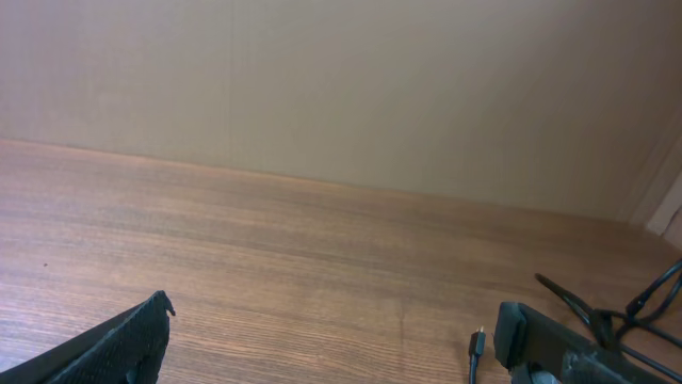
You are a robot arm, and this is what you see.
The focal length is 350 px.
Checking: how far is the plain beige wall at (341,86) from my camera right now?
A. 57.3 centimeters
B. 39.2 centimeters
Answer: A.
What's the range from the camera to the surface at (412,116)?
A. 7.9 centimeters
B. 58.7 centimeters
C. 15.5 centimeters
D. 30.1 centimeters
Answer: B.
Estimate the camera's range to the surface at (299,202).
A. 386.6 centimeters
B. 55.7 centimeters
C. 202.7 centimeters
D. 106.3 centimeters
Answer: B.
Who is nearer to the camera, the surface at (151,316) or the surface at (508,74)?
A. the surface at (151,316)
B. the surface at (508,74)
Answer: A.
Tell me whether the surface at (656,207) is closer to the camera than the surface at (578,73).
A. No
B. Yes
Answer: A.
